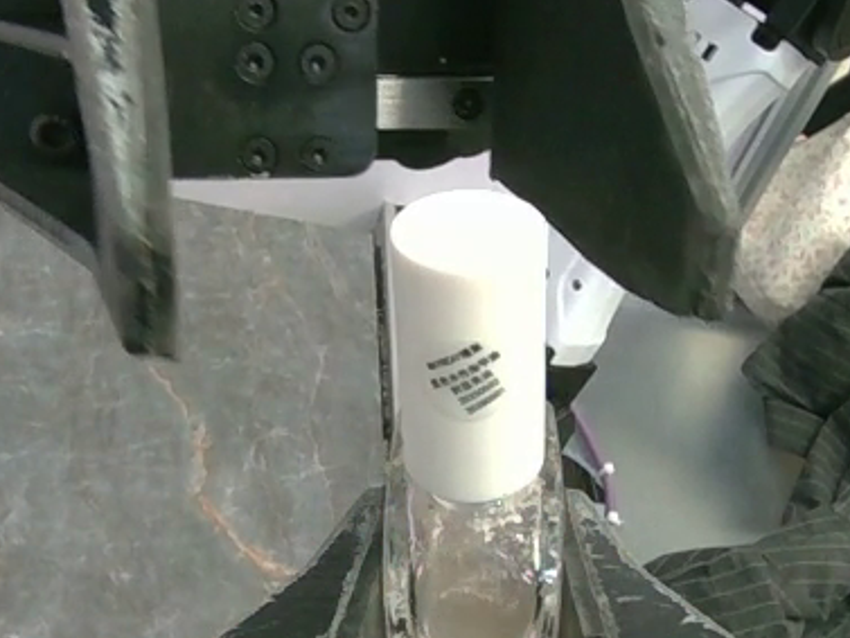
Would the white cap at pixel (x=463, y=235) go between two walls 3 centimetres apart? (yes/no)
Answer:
Yes
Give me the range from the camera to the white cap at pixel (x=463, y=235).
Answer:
0.093 metres
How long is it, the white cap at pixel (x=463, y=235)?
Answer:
0.034 metres
